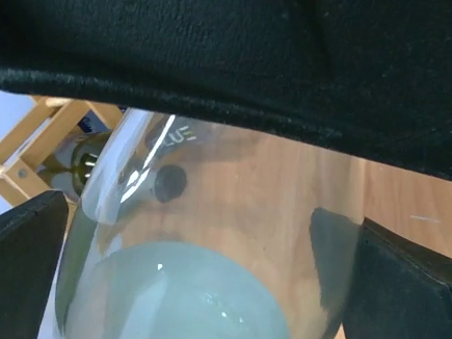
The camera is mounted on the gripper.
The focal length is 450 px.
Question: gap between jaw tips and the bottle at (228, 316) in centimetres? Reply in plain English.
Answer: 4.8 cm from the fingertips.

